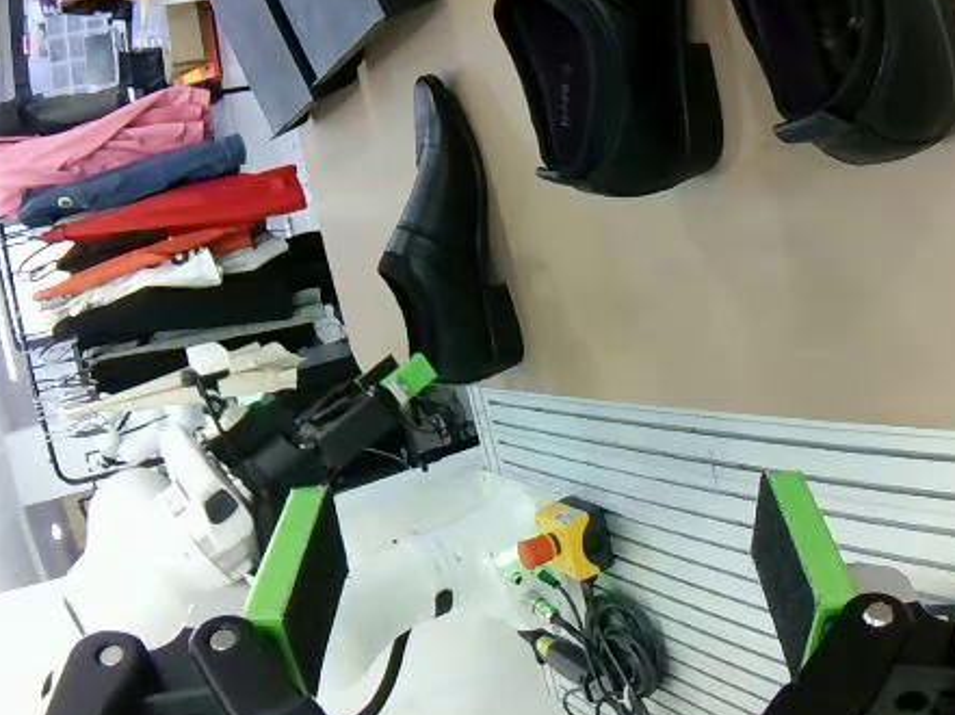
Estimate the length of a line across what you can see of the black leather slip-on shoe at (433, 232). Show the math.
True span: about 8.6 cm
Endpoints: (388, 243), (485, 221)
Apparent span = sqrt((485 - 388)^2 + (243 - 221)^2) = 99 px
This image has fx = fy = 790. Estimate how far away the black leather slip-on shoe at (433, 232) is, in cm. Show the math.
Depth = focal length * true span / apparent span = 790 * 8.6 / 99 = 68.6 cm
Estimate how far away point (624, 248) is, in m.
0.532
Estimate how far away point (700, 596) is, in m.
0.781
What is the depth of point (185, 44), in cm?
519.4
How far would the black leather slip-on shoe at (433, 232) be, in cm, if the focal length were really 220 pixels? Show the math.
Depth = focal length * true span / apparent span = 220 * 8.6 / 99 = 19.1 cm
